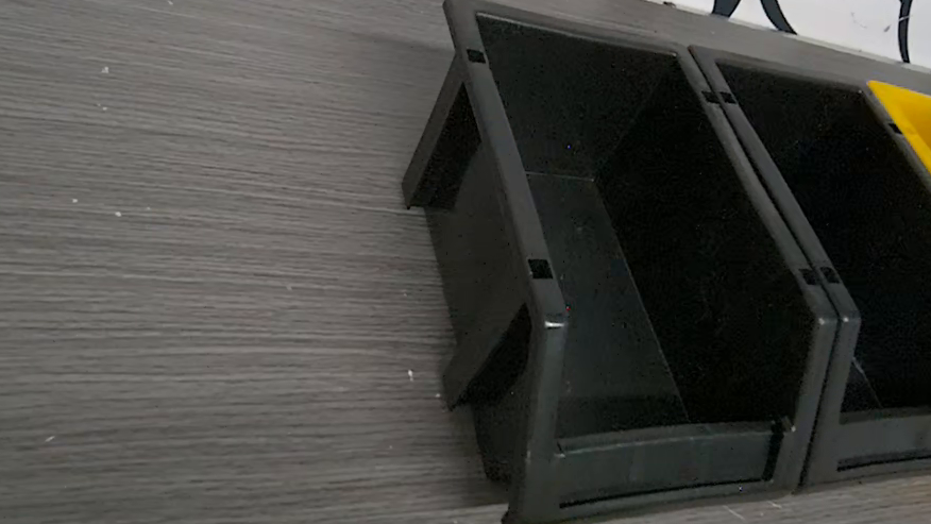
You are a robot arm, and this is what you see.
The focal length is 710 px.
Operator: To back away from the outer black bin seen at (x=643, y=313), should the gripper move toward the right or left side of the image?
Robot: Left
Operator: Seen through the back of a slide of this image, which side holds the outer black bin seen at (x=643, y=313), right or left?
Robot: Left
